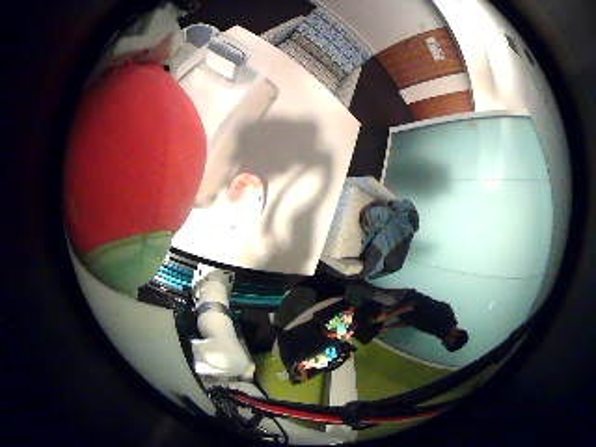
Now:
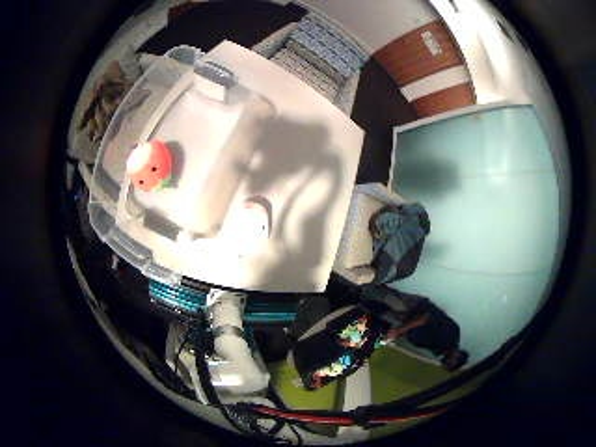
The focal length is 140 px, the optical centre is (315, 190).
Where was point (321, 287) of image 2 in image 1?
[309, 271]
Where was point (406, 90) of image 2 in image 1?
[405, 92]
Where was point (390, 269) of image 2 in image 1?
[378, 262]
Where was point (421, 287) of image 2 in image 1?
[408, 283]
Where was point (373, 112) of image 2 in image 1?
[370, 111]
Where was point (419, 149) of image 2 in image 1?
[413, 150]
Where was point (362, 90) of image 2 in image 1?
[361, 87]
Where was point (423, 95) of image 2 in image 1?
[422, 99]
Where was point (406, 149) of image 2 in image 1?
[401, 149]
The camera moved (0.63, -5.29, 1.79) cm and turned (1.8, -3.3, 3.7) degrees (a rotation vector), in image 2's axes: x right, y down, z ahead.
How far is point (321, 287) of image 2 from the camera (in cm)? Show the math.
In image 1: (309, 271)
Lens distortion: too large to triangulate
Depth ≈ 52.4 cm
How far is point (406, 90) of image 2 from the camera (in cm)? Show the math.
In image 1: (405, 92)
Lens distortion: too large to triangulate
Depth ≈ 312.5 cm
